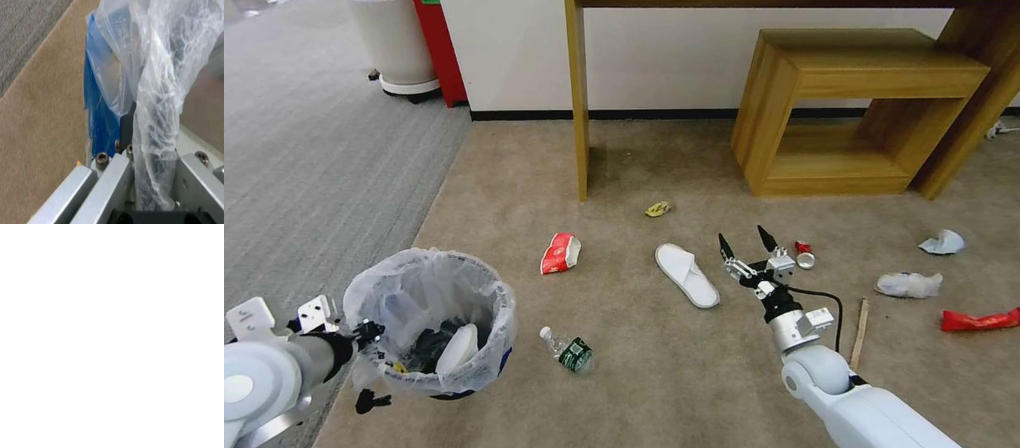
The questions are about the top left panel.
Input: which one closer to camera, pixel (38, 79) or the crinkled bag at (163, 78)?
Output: crinkled bag at (163, 78)
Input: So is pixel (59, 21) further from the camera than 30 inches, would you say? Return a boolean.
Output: False
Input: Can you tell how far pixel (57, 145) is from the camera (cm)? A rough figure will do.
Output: 44
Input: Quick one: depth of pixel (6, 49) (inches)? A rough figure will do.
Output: 18
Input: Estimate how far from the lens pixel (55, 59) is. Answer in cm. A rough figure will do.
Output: 47
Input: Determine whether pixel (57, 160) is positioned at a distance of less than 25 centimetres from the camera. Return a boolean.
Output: False
